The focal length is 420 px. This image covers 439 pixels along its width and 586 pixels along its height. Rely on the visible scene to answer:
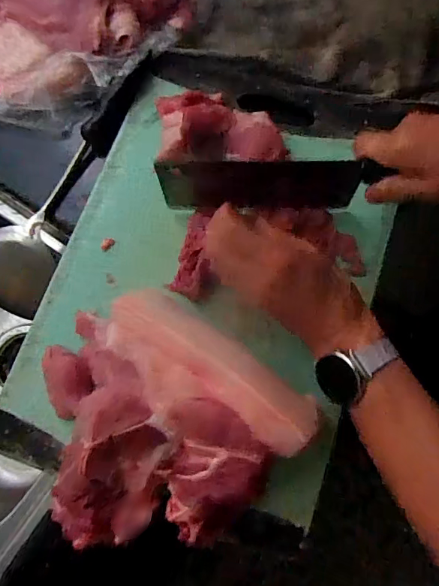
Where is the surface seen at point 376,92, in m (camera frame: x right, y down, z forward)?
(0.169, -0.216, 0.446)

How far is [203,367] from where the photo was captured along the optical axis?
305 mm

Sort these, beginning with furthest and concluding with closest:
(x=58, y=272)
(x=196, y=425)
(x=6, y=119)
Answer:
(x=6, y=119) > (x=58, y=272) > (x=196, y=425)

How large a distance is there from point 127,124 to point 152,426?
0.314 meters

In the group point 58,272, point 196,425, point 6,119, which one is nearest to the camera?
point 196,425

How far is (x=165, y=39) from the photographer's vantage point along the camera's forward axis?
1.490ft

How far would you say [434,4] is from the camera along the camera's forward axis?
42.7cm

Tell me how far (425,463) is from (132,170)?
36.2 centimetres

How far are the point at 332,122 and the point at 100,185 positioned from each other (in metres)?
0.255

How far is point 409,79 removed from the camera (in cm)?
44.0

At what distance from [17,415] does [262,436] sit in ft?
0.767

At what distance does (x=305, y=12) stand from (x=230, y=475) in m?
0.455

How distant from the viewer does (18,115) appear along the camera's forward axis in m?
0.453

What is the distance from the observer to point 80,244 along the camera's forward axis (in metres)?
0.420

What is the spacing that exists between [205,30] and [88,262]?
297 millimetres

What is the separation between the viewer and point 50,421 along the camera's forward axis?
1.267 ft

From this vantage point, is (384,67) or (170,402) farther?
(384,67)

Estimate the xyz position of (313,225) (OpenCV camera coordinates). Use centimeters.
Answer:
(9.1, -6.6, 40.8)

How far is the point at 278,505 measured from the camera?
0.363m

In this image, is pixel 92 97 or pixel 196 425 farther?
pixel 92 97

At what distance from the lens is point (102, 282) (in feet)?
1.370

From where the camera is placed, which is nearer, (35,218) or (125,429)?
(125,429)

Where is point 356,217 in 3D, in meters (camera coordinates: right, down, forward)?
(0.136, -0.074, 0.412)
